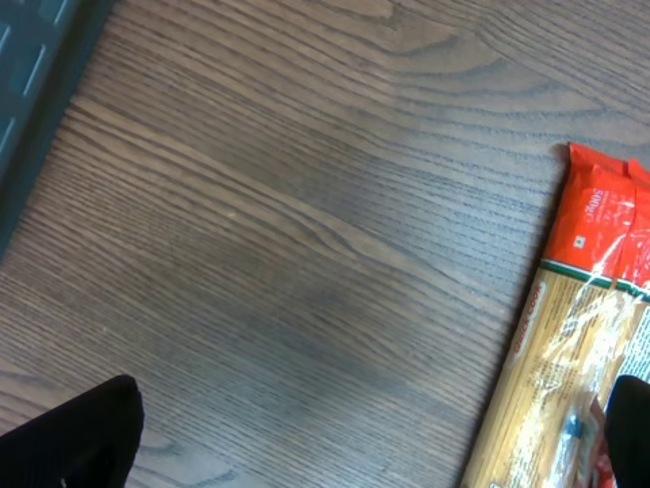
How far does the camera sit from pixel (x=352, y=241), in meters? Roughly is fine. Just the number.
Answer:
0.25
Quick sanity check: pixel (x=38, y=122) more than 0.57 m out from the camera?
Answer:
Nope.
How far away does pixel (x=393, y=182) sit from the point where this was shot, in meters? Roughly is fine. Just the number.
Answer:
0.25
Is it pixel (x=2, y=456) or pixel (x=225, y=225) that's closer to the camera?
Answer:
pixel (x=2, y=456)
